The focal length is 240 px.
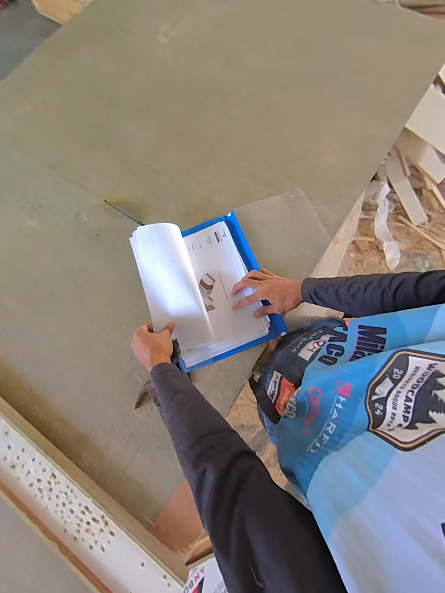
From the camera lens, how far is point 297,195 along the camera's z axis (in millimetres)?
652

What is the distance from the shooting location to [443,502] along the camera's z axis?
0.545ft

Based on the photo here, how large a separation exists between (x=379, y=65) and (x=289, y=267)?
707mm

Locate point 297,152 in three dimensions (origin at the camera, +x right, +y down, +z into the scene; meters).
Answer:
(0.217, -0.419, 0.690)

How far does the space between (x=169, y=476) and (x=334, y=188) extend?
0.817 meters

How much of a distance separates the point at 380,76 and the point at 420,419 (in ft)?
3.210

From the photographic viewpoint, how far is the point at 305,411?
0.373 m

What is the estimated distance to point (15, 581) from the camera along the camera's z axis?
44.9 cm

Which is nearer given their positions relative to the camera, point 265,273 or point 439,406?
point 439,406

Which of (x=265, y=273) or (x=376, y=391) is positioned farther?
(x=265, y=273)

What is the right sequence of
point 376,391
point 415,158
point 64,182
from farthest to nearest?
point 415,158, point 64,182, point 376,391

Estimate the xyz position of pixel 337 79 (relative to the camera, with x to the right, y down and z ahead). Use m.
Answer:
(0.362, -0.685, 0.747)

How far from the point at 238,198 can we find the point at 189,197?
0.460 ft

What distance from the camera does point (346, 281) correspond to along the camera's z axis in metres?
0.459

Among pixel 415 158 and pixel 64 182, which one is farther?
pixel 415 158

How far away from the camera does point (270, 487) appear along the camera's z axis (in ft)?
0.938

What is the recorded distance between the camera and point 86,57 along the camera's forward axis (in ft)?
2.622

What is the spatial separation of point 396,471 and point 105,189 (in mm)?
821

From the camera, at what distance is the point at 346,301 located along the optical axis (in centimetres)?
46.3

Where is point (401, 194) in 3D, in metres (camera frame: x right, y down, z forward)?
(1.017, -0.581, 1.348)

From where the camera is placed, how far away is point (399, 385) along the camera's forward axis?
0.260 m

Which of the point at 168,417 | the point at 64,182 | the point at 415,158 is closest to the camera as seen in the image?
the point at 168,417

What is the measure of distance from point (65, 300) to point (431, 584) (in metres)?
0.711
